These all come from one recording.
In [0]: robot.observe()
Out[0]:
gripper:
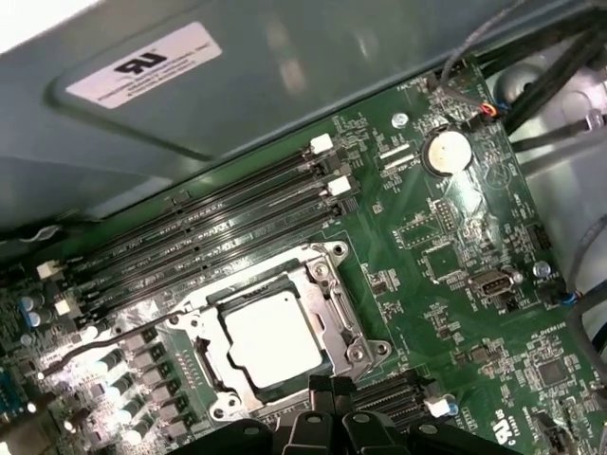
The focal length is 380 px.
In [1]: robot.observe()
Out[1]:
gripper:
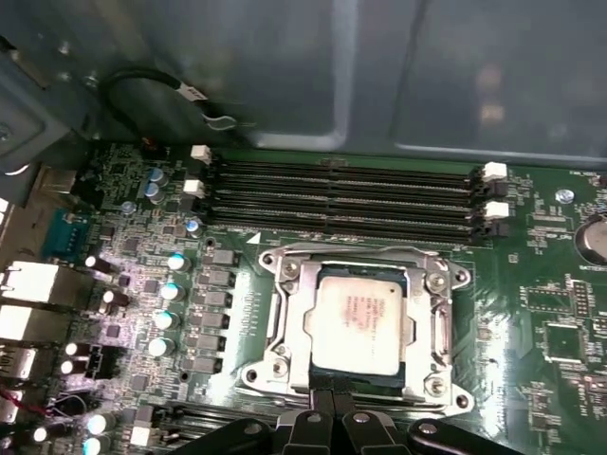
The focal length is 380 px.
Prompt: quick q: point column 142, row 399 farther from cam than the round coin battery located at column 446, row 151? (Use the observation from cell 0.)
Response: Yes.

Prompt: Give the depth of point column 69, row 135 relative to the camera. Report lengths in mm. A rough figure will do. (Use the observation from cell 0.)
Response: 93 mm.

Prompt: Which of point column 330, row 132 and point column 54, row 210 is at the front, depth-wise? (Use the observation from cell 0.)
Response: Point column 54, row 210.

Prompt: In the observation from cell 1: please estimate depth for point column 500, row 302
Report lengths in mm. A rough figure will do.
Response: 176 mm.

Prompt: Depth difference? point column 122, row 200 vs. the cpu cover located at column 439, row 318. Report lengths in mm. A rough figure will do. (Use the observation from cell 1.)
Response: 39 mm.

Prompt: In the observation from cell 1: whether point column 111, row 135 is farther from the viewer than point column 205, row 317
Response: Yes.

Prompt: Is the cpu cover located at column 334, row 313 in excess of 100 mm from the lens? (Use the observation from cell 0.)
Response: Yes.

